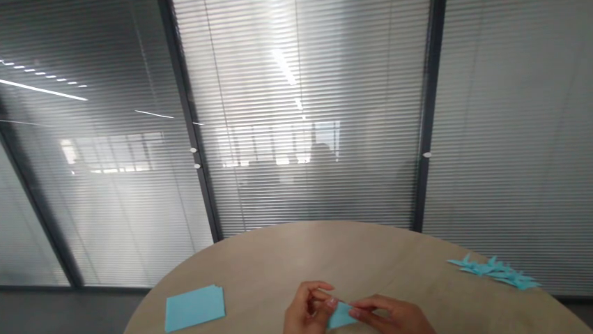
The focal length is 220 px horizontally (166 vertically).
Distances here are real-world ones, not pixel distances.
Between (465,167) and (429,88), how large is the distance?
0.51m

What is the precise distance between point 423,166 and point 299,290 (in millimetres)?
1032

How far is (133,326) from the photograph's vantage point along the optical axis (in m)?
0.35

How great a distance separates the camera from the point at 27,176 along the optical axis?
1313mm

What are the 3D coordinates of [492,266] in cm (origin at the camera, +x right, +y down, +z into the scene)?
(47.9, 32.3, 51.1)

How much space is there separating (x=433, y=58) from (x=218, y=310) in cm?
135.6

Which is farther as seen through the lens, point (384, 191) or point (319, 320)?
point (384, 191)

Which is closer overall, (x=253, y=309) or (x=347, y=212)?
(x=253, y=309)

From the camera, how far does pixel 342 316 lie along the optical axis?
0.921ft

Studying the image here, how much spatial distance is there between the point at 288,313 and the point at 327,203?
1.77 m

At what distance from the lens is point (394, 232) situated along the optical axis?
2.464 ft

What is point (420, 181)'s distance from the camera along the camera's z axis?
3.590 feet

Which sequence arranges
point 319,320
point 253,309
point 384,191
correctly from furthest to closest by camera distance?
point 384,191
point 253,309
point 319,320

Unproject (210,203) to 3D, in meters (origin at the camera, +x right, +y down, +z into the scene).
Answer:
(-0.484, 0.276, 1.215)

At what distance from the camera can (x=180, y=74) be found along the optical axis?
1104 millimetres

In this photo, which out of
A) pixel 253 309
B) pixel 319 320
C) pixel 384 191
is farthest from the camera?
pixel 384 191

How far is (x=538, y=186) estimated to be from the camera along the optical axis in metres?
1.09

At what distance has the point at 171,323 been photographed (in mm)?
354

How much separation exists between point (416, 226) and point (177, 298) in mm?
1150

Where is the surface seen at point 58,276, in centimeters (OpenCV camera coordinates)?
(-179.2, 108.7, 147.7)

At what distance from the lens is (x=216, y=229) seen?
1.24 meters

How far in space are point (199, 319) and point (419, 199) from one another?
1.11 meters
